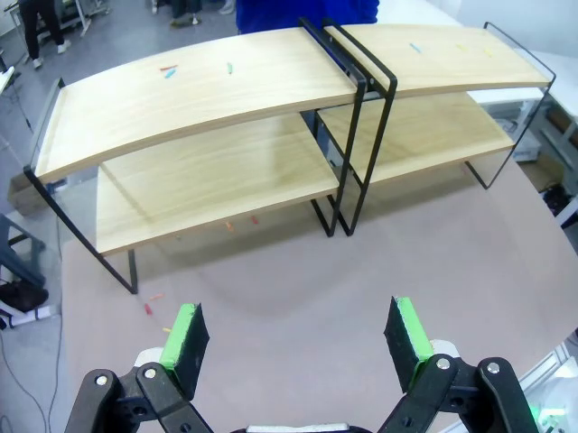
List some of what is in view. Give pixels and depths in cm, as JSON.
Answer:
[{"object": "top boards", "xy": [167, 71], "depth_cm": 39.1}]

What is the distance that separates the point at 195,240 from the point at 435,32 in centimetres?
61.2

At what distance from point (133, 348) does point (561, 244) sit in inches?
39.84

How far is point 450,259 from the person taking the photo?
622 mm

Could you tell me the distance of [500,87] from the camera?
41.4 cm

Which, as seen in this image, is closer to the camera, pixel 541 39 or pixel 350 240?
pixel 350 240

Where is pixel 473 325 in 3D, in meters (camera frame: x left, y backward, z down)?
(-0.360, -0.546, 0.202)

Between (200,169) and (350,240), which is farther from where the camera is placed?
(350,240)

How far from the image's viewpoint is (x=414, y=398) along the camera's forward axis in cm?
7.9

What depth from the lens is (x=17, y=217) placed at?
5.006 feet

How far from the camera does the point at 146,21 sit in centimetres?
265.5

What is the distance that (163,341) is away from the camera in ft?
1.749

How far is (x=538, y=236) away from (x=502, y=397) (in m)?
0.806

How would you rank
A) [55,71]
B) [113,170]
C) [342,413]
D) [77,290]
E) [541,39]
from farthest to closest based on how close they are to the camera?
[55,71]
[541,39]
[77,290]
[113,170]
[342,413]

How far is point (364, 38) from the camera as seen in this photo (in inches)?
17.40

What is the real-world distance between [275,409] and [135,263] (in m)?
0.389

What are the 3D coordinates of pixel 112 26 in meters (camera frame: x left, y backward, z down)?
(1.877, -2.691, -2.074)

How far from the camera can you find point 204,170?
1.749 ft
